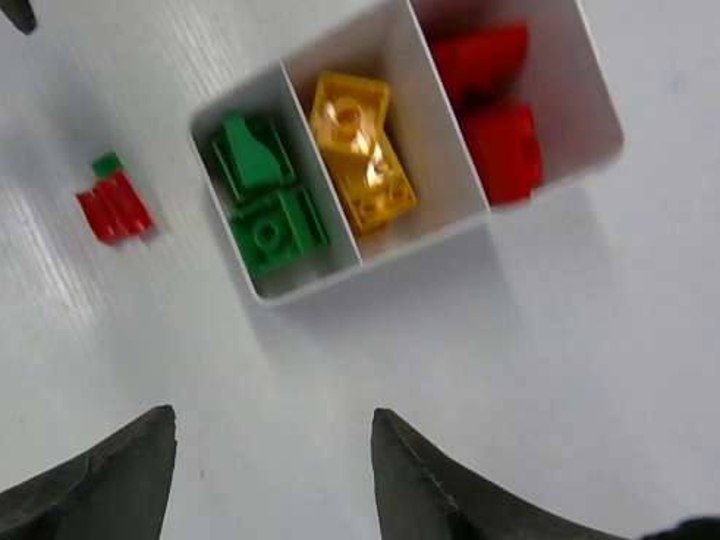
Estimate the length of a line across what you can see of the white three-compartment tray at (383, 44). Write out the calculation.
Actual size ≈ 17.1 cm
Edges: (215, 200), (595, 49)
Size in pixels = √((595 − 215)² + (200 − 49)²) = 409 px
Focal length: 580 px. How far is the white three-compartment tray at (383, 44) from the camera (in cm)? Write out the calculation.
Distance from the camera = focal length × actual size / size in pixels = 580 × 17.1 / 409 = 24.2 cm
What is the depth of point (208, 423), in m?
0.34
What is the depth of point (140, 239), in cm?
33.0
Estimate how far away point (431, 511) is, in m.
0.09
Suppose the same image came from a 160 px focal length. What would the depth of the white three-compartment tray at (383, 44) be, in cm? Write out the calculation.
Distance from the camera = focal length × actual size / size in pixels = 160 × 17.1 / 409 = 6.7 cm
